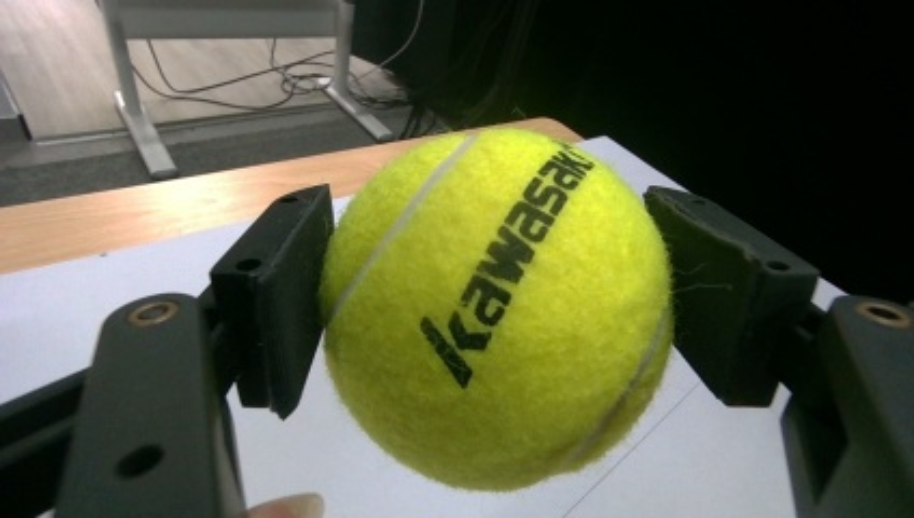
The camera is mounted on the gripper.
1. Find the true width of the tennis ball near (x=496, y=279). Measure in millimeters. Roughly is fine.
64 mm
